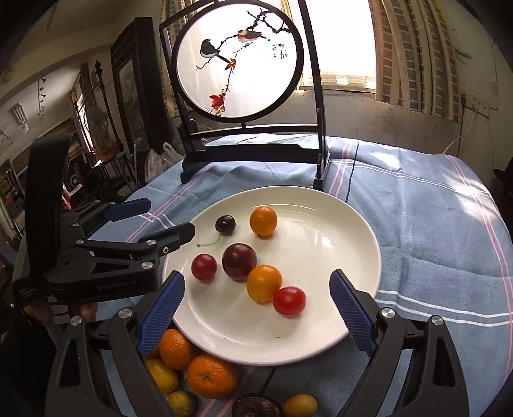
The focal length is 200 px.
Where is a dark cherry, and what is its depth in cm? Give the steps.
Position in the image: (225, 223)
Opposite edges: (215, 225), (235, 225)
Apparent size = 235 − 215 = 20 px
Real size ≈ 2.9 cm
Depth = focal length × real size / apparent size = 200 × 2.9 / 20 = 29.0 cm
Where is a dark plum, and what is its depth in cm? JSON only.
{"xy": [239, 261], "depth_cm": 20.6}
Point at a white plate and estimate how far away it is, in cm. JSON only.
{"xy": [337, 224], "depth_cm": 25.2}
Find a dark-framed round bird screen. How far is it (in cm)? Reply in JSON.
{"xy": [239, 61], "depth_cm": 30.4}
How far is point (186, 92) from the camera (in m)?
0.38
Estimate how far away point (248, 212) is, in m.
0.31
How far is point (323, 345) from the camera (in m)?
0.12
